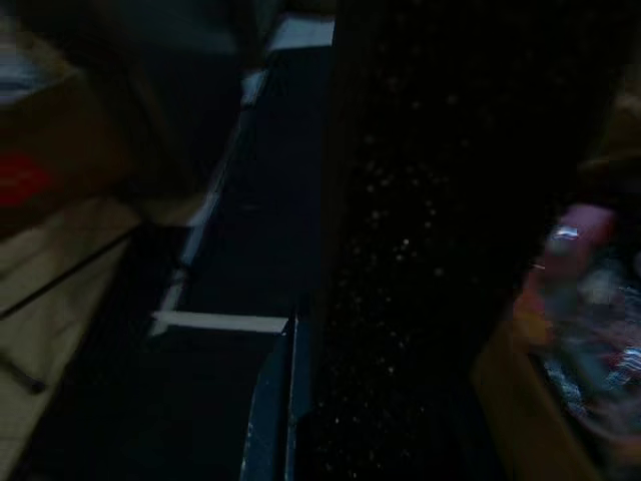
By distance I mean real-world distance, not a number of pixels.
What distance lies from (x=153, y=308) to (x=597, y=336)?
86.9cm

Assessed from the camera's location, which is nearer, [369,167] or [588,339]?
[369,167]

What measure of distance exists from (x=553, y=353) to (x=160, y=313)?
80.7 centimetres

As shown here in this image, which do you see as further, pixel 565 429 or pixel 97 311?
pixel 97 311

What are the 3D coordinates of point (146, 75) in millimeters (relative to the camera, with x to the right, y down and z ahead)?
(-384, -347, 902)

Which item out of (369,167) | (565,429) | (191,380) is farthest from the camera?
(191,380)

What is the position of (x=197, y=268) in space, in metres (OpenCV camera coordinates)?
(-0.306, 0.087, 1.017)

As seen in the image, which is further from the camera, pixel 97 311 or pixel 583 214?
pixel 97 311

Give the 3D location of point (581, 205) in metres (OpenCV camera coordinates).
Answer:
(0.342, -0.035, 0.535)

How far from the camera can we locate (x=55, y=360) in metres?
0.918

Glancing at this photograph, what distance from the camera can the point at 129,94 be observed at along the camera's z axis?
936mm

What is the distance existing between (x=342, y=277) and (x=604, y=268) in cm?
57.1

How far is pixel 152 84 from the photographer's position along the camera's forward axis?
91.9 cm

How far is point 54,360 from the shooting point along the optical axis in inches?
36.14

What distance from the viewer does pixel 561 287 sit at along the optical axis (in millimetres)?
473

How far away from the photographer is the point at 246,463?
0.066 metres

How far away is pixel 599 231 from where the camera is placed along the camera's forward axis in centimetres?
51.9

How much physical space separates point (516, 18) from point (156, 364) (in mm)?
958

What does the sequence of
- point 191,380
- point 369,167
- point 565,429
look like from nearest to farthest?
point 369,167, point 565,429, point 191,380

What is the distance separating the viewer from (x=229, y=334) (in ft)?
2.909

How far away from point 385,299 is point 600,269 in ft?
1.843

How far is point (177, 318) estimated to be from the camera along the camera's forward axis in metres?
0.935
